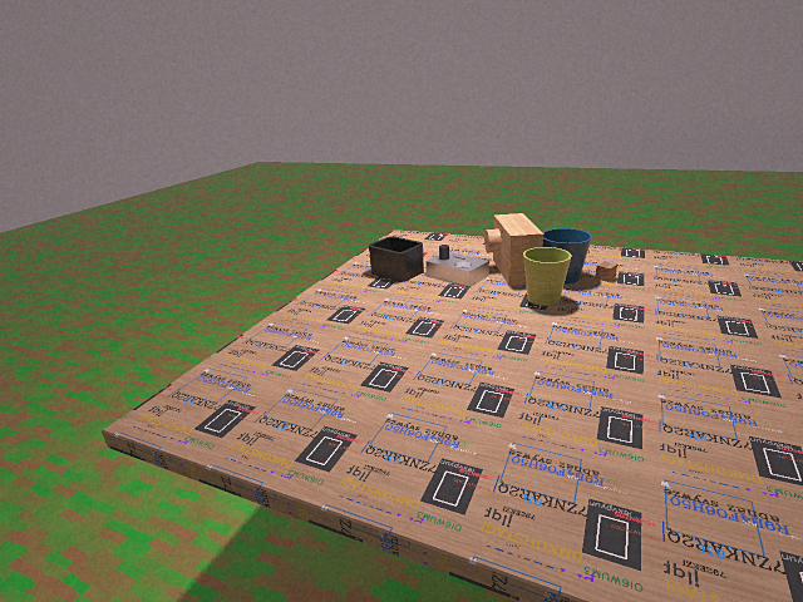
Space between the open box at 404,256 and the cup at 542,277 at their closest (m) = 0.22
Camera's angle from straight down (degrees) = 65
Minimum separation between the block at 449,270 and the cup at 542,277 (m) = 0.11
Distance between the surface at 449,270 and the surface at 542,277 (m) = 0.20
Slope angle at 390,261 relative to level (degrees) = 90
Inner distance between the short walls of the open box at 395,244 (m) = 0.08
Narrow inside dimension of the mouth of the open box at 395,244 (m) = 0.06
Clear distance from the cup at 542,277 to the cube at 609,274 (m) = 0.11
